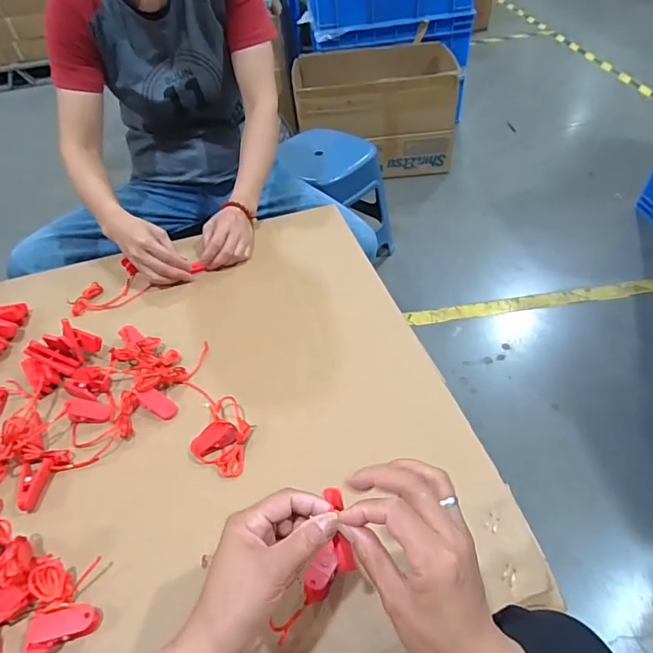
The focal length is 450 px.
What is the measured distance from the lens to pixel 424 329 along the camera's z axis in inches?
45.13

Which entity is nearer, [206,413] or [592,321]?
[206,413]

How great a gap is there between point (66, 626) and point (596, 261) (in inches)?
55.82

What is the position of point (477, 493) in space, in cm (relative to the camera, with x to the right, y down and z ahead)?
(14.9, 16.6, 44.5)

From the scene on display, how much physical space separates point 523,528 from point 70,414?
49.5 centimetres

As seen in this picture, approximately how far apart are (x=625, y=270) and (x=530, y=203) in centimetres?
41.1

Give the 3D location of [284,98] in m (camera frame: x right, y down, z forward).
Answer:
(-0.177, -0.960, 1.891)

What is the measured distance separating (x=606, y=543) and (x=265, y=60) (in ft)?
3.314

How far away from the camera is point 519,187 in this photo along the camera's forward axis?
5.186ft

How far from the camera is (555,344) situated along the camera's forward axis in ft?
3.505

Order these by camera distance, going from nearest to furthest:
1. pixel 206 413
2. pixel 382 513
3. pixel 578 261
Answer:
pixel 382 513 < pixel 206 413 < pixel 578 261

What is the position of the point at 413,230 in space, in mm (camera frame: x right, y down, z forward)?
(292, -325, 1519)

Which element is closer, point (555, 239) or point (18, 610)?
point (18, 610)

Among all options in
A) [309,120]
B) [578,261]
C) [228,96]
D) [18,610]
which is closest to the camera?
[18,610]

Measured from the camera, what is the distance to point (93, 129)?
0.779 metres

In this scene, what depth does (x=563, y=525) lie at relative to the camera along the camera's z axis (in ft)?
2.673

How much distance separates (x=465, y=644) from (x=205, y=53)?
2.900 feet

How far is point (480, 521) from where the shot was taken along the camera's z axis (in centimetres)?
43.0

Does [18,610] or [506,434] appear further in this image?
[506,434]

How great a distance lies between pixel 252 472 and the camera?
0.470 m

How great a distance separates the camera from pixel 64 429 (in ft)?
1.707

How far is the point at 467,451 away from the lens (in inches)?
18.40

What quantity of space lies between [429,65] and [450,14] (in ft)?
0.556
